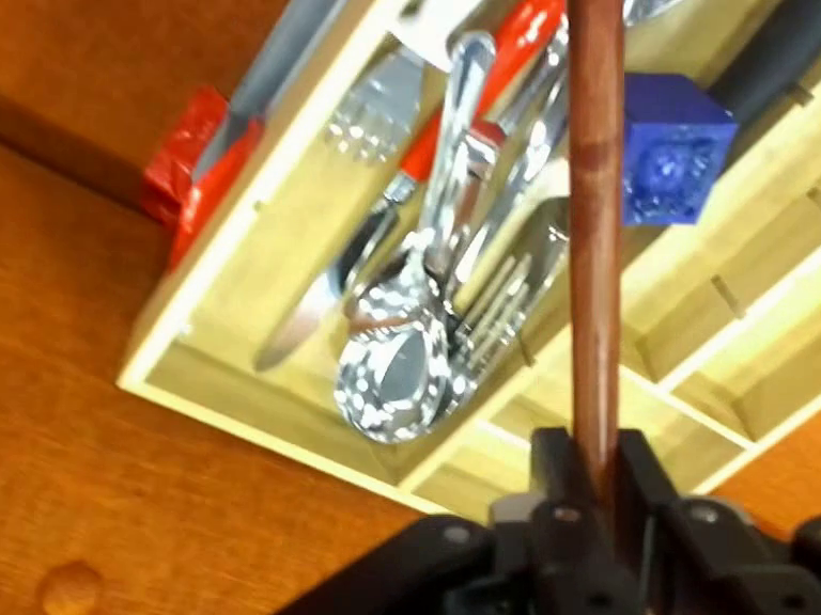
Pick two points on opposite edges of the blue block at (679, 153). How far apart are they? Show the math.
Real size ~ 5.7 cm
Opposite edges: (679, 223), (681, 76)
Size in the image = sqrt((681 - 679)**2 + (223 - 76)**2) = 147 px
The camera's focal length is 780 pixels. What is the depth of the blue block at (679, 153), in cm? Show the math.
Depth = focal length * real size / size in the image = 780 * 5.7 / 147 = 30.2 cm
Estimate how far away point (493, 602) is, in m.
0.12
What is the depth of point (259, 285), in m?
0.36
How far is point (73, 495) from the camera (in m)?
0.33
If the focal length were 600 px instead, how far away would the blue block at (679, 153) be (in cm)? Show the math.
Depth = focal length * real size / size in the image = 600 * 5.7 / 147 = 23.3 cm
